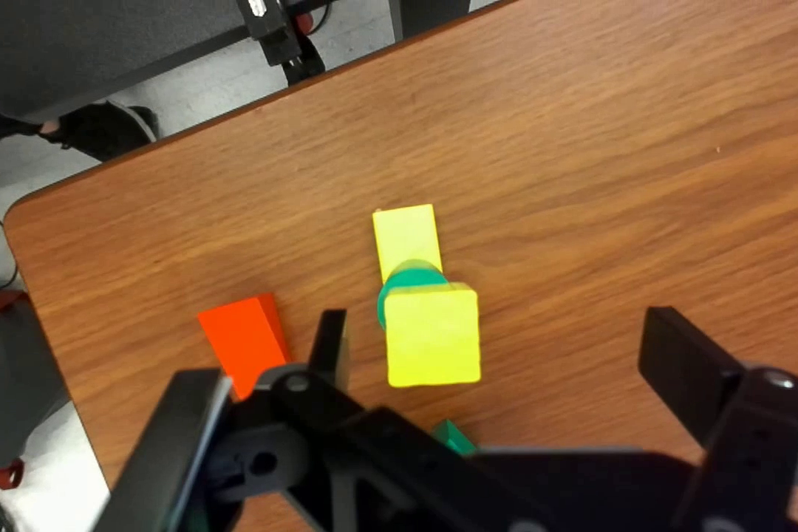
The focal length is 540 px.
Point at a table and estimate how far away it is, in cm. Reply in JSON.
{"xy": [598, 147], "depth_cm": 28.4}
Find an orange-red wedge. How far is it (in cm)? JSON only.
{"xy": [244, 335], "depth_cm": 27.2}
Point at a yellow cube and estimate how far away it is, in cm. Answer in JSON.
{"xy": [434, 339], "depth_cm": 19.1}
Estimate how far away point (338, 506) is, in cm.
9.7
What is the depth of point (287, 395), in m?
0.109
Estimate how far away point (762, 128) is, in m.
0.281
